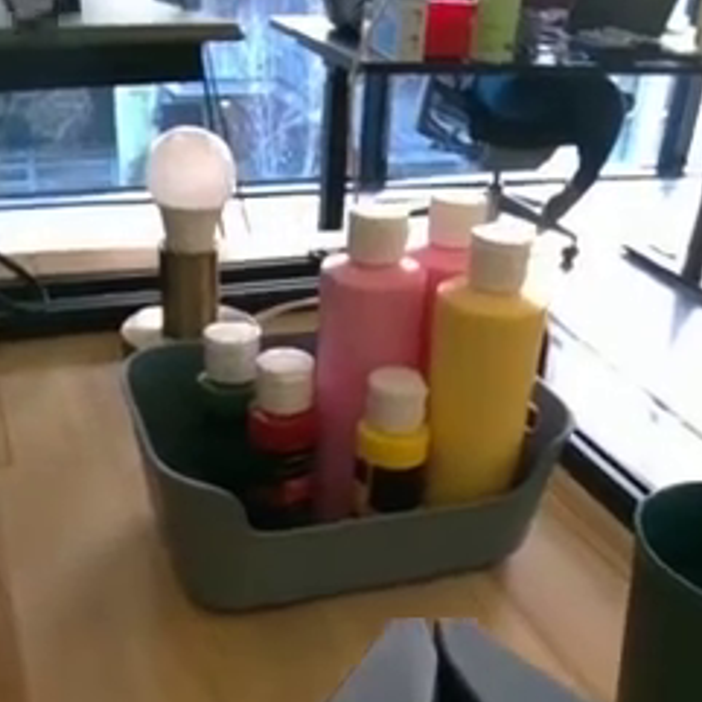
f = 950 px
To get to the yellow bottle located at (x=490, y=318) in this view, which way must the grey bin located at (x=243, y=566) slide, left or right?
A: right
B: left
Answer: A
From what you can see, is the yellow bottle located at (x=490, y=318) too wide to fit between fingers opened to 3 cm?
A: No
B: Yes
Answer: B
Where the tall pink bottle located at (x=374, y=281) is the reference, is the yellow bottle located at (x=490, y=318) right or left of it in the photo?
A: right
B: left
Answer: A
